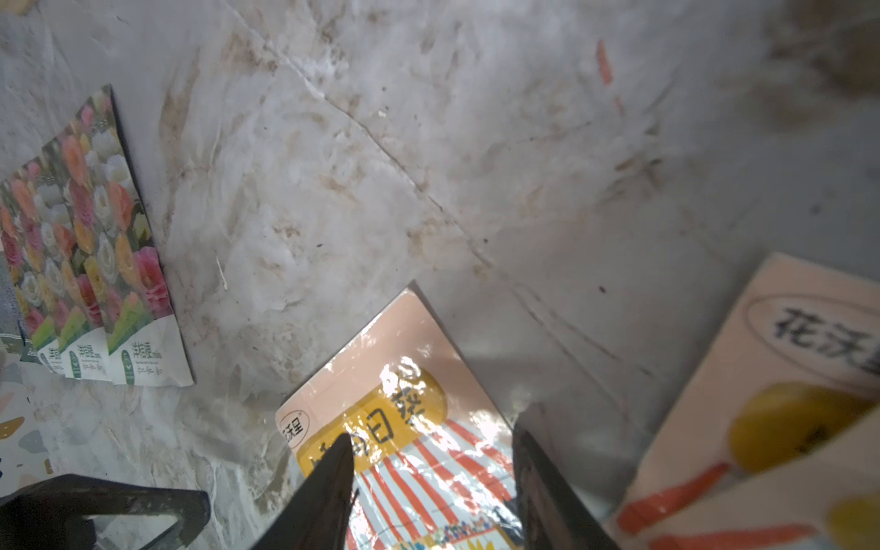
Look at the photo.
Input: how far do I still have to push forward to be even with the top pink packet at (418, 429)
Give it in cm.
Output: 1.6 centimeters
